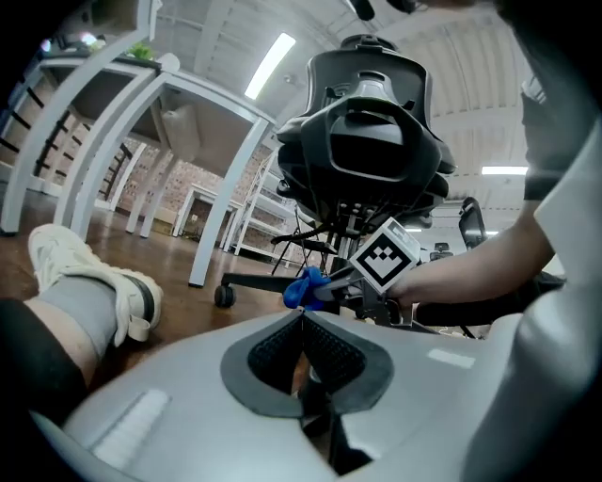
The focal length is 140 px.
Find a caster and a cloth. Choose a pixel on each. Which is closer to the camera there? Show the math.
Caster: pixel (224, 297), depth ≈ 35.2 cm
Cloth: pixel (297, 295), depth ≈ 26.0 cm
Depths: 26.0 < 35.2
Closer to the camera: cloth
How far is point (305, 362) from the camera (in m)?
0.234
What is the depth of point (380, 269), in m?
0.165
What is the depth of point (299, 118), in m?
0.279
